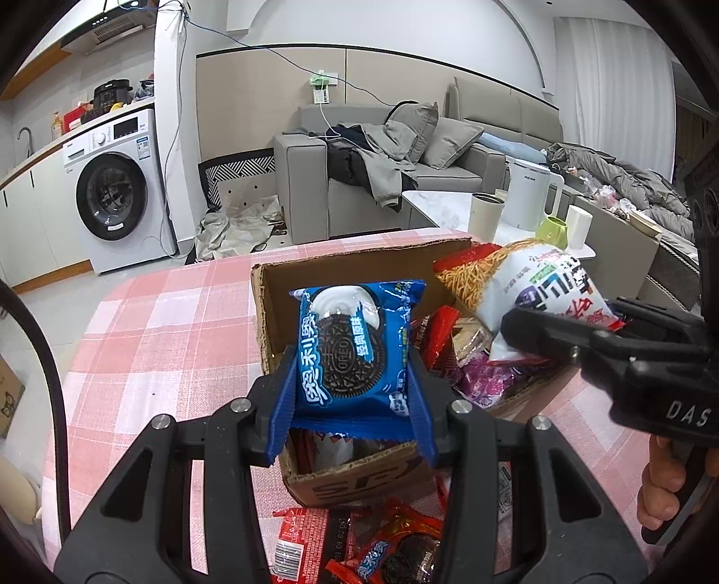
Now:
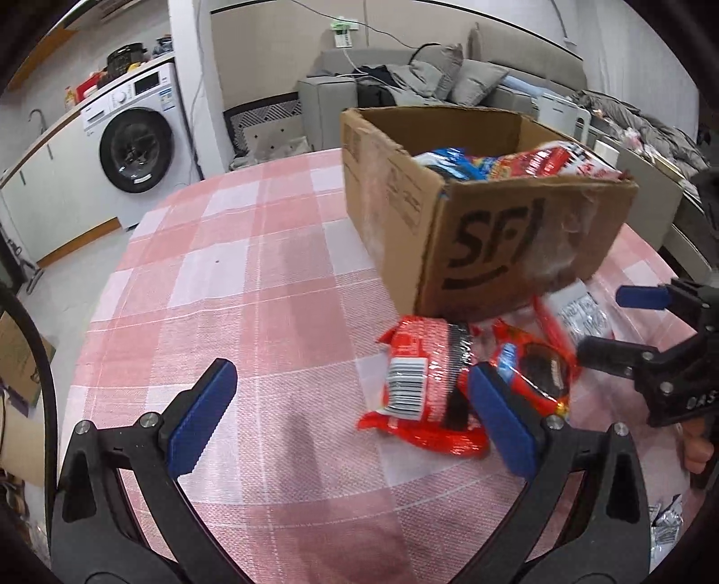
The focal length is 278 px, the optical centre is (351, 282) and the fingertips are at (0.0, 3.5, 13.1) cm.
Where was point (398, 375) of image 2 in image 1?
[281, 552]
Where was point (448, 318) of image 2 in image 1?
[332, 508]
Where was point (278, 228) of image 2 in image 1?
[207, 364]
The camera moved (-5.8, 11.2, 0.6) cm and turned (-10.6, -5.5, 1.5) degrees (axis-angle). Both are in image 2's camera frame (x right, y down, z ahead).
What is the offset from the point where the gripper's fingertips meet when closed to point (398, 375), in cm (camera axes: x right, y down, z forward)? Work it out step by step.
In image 1: (281, 552)
Lens distortion: too large to triangulate
Estimated depth ≈ 13.4 cm
Right of the camera ≈ 2.4 cm
Down from the camera ≈ 4.7 cm
Offset = (right, down, depth) - fingertips = (2.4, 4.7, 13.4) - (0.0, 3.5, 13.1) = (2.4, 1.2, 0.3) cm
Between the fingers? maybe
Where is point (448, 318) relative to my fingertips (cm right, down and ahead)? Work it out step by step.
In image 1: (332, 508)
Lens distortion: too large to triangulate
Estimated depth ≈ 17.3 cm
Right of the camera ≈ 6.3 cm
Down from the camera ≈ 2.4 cm
Offset = (right, down, depth) - fingertips = (6.3, 2.4, 17.3) - (0.0, 3.5, 13.1) = (6.3, -1.1, 4.2) cm
Between the fingers? no
